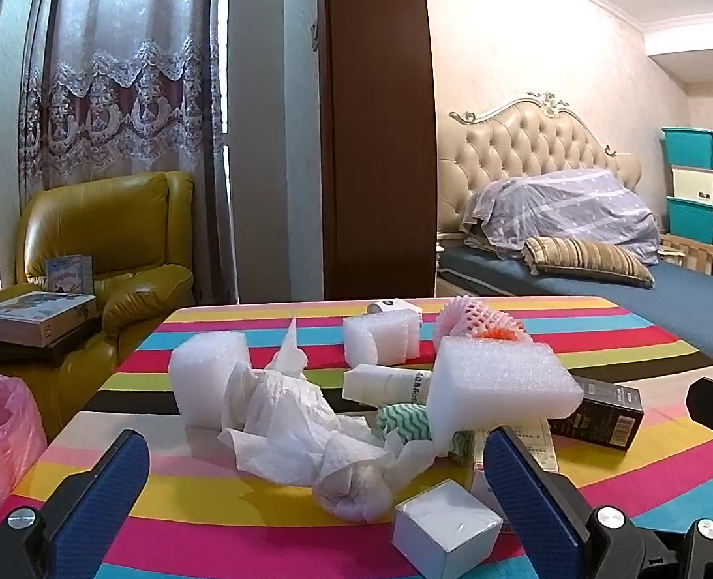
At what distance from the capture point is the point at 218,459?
268 mm

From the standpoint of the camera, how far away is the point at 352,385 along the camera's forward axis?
0.331m

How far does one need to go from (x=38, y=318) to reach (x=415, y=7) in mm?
1288

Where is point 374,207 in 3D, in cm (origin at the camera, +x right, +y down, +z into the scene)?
(4.3, -18.8, 91.0)

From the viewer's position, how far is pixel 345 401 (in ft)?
1.160

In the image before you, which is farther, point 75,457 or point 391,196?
point 391,196

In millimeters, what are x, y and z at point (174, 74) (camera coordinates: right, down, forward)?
(-836, -1055, 1582)

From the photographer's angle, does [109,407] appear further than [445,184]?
No

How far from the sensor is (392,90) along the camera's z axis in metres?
0.859

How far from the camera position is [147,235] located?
4.717 feet

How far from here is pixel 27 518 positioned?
2.02 inches

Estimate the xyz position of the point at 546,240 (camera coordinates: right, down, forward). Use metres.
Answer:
(0.796, -0.215, 1.543)

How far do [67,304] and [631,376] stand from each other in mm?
1376

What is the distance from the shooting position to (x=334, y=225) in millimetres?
896

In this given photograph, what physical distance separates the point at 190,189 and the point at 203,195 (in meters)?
0.113

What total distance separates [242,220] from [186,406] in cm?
144.2

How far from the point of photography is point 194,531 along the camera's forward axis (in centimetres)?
19.5

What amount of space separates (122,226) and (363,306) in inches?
48.84

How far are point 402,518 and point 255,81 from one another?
1.718m

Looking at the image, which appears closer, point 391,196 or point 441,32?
point 391,196

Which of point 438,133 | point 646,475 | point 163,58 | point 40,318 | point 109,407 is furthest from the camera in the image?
point 438,133

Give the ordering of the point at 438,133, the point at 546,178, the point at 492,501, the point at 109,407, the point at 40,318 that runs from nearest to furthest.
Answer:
the point at 492,501
the point at 109,407
the point at 40,318
the point at 546,178
the point at 438,133

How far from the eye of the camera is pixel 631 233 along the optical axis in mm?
1800
